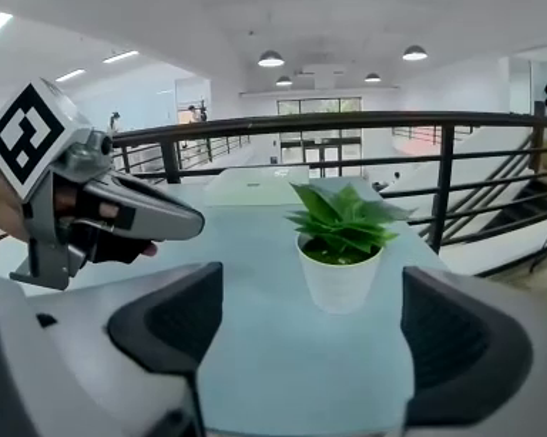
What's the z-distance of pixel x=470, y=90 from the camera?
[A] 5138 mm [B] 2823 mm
[B]
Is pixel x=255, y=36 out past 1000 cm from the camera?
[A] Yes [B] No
[B]
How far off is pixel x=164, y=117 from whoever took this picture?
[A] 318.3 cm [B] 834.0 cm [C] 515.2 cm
[C]
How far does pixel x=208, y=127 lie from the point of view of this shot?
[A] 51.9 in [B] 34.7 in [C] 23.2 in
[B]
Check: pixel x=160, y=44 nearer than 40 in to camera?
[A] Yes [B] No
[B]
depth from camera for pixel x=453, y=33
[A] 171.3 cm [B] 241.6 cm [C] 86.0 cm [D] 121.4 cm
[B]
